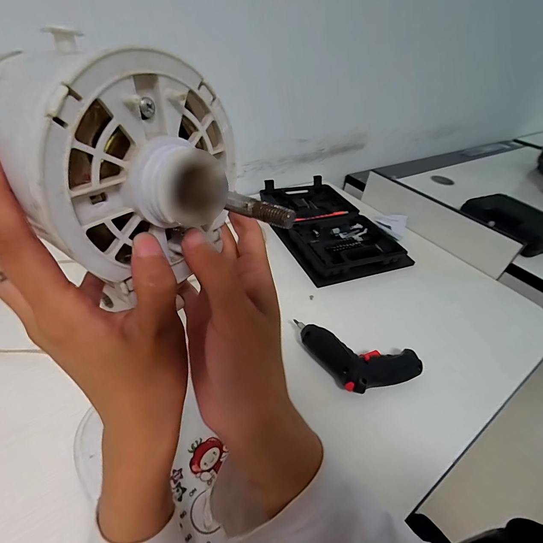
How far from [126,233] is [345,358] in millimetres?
349

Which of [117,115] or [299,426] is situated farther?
[299,426]

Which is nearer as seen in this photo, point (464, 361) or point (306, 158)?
point (464, 361)

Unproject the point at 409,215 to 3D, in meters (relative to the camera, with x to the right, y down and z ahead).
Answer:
(0.350, -0.142, 0.766)

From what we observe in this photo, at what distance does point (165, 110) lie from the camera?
0.435 feet

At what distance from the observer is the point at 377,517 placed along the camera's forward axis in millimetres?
194

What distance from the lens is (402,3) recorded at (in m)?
1.000

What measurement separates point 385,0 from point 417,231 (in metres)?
0.861

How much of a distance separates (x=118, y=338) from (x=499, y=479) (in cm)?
178.1

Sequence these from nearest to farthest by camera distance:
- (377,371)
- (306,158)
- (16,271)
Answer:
(16,271) → (377,371) → (306,158)

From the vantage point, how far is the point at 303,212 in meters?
0.733

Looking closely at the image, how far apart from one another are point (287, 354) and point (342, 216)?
1.351 ft

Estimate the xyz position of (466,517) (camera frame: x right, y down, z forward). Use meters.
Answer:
(0.849, 1.075, 1.315)

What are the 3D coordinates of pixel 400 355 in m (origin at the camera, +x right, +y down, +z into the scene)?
(0.189, 0.124, 0.441)

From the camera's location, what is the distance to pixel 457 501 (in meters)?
1.342

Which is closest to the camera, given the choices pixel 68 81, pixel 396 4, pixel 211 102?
pixel 68 81

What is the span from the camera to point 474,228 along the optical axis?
2.212 ft

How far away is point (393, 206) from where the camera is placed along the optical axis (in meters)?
0.791

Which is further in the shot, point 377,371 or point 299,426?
point 377,371

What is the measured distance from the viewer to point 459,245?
732 millimetres

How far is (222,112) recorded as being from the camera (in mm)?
159

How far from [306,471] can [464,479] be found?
1.667 metres

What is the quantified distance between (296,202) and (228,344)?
67.7 centimetres
